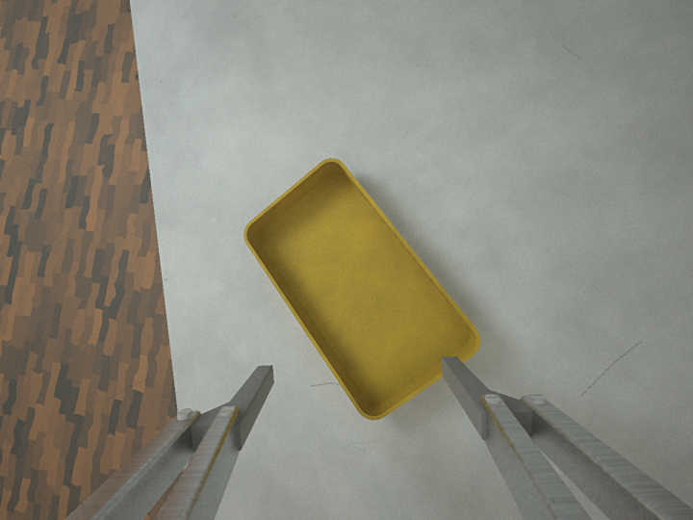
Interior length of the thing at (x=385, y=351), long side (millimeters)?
134 millimeters
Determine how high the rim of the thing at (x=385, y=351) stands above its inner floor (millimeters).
17 millimeters
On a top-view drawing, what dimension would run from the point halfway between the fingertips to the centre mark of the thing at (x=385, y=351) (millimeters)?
43 millimeters
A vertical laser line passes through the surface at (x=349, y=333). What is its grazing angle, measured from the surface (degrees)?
90°
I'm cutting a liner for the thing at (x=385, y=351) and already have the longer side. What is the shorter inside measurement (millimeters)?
74 millimeters
